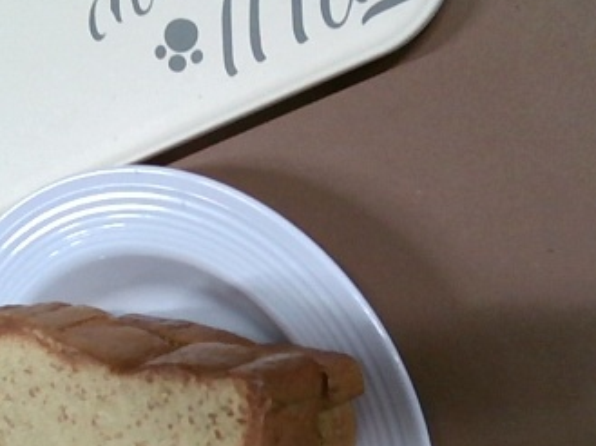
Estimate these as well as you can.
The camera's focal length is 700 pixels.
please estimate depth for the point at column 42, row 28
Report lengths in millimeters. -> 294 millimeters or so.
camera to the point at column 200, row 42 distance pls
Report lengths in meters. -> Looks like 0.263 meters.
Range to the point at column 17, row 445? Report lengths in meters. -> About 0.174 meters.
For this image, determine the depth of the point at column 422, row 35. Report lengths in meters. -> It's roughly 0.233 meters from the lens.
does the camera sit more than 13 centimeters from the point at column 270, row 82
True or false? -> true
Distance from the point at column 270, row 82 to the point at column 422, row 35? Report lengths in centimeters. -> I'd say 5.5 centimeters.
